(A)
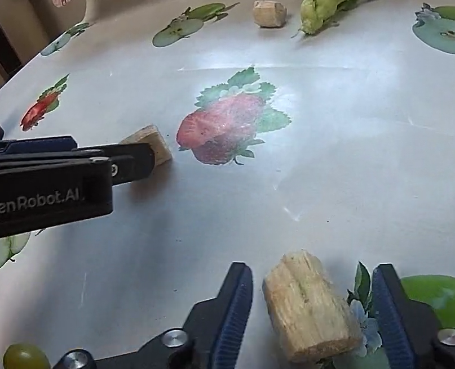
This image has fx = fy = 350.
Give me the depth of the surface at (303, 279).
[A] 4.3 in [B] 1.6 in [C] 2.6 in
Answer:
A
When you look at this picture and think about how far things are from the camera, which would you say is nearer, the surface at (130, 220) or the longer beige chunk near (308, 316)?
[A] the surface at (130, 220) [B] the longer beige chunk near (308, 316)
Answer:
B
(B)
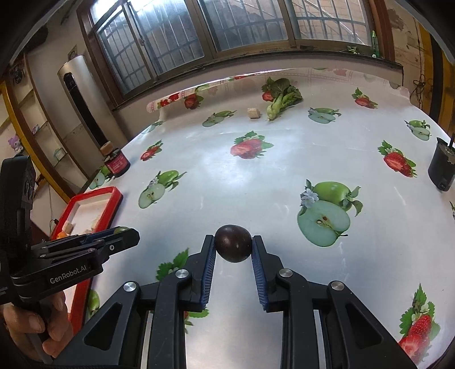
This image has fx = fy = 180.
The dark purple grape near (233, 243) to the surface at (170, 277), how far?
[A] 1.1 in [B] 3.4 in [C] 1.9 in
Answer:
C
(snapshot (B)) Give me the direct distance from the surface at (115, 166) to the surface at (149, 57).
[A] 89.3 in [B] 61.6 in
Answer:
B
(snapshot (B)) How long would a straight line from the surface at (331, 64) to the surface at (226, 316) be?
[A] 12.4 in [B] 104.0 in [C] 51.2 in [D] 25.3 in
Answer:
C
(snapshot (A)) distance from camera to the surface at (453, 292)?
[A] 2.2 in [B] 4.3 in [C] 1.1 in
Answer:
B
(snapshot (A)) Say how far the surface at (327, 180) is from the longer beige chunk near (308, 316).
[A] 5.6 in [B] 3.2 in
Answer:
B
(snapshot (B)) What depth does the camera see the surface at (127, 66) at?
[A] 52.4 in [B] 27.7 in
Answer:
A
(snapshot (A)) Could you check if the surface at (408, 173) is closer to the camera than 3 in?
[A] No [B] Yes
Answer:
A
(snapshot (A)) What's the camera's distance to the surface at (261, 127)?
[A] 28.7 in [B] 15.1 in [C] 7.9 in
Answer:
C
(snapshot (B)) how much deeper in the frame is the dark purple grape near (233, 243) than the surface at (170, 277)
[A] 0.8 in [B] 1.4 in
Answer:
B
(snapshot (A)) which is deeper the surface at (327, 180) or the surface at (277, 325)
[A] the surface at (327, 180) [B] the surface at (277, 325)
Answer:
A
